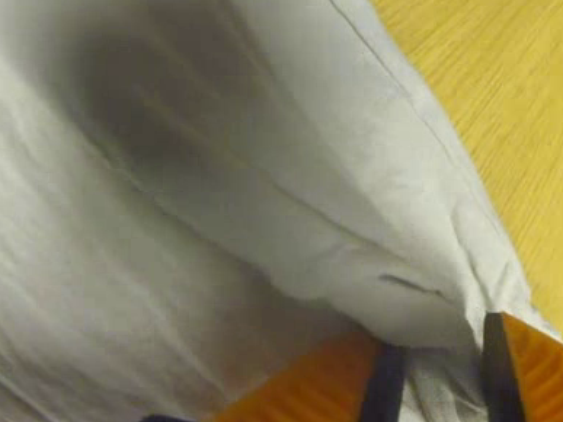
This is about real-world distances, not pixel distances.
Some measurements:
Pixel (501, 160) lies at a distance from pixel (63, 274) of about seven inches.
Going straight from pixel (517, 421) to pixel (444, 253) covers three inches.
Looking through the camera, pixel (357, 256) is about six inches away.
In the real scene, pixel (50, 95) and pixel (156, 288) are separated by three inches, point to point.
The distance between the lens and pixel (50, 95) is five inches.
